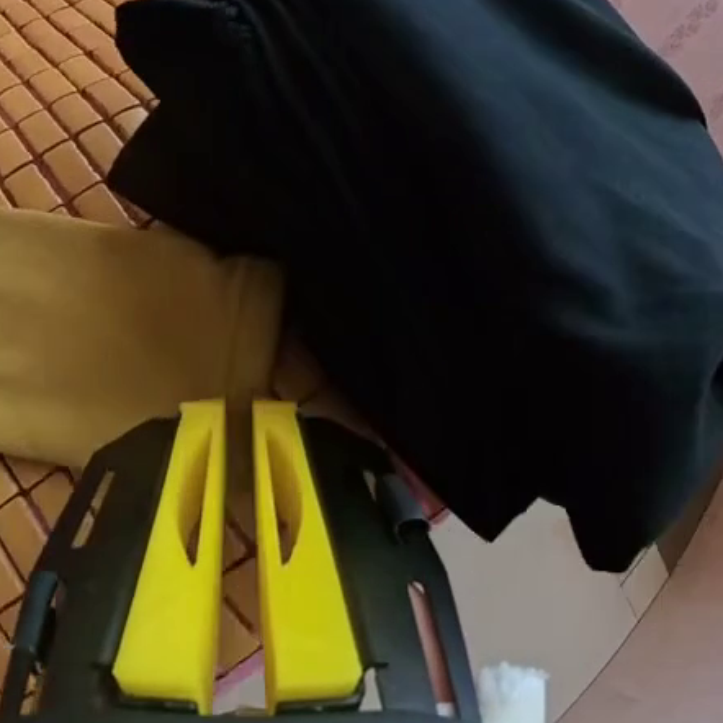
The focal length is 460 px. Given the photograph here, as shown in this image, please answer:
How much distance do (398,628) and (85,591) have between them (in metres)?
0.050

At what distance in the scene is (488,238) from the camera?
0.104 metres

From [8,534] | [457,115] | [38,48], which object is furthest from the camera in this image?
[38,48]

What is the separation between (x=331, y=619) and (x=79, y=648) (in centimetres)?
3.9

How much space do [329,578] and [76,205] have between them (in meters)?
0.215

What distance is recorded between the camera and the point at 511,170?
10.0cm

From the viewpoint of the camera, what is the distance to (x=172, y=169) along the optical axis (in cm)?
16.1

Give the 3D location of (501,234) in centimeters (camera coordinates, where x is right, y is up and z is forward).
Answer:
(3.2, 2.8, 10.2)

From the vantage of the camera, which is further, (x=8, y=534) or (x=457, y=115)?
(x=8, y=534)

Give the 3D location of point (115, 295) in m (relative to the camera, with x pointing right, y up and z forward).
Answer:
(-0.108, 0.032, 0.183)

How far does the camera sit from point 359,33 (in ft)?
0.335

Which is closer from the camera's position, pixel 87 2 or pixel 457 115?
pixel 457 115

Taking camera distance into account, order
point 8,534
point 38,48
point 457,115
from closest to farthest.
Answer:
point 457,115 → point 8,534 → point 38,48

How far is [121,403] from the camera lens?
0.572 ft

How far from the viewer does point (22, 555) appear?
146 mm

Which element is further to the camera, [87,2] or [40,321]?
[87,2]

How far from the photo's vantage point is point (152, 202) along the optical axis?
179mm

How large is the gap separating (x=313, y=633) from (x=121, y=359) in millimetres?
158

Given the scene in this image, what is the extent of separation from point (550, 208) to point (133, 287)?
0.549 feet

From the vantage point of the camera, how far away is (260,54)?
106 millimetres

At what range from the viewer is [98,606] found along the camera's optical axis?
0.056 m

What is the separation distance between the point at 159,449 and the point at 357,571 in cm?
5.0

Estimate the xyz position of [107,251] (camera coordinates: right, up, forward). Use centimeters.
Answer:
(-11.4, 5.3, 18.5)
